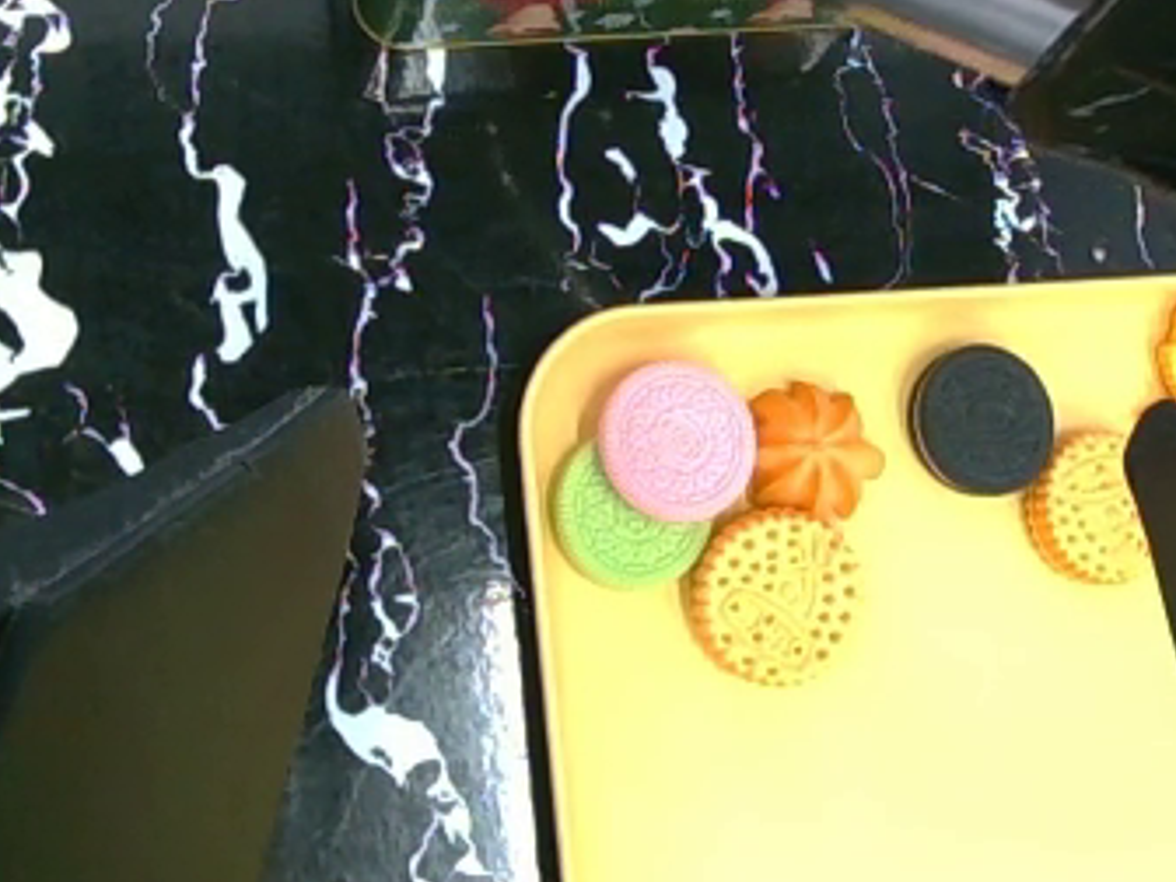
Q: Which vertical rule-of-thirds line is the tan cookie at (778,572) nearer to: left or right?
A) right
B) left
A: A
Q: Left or right: which direction should I push the yellow tray at (936,862) to widen its gap from the photo's centre line?
A) left
B) right
A: B
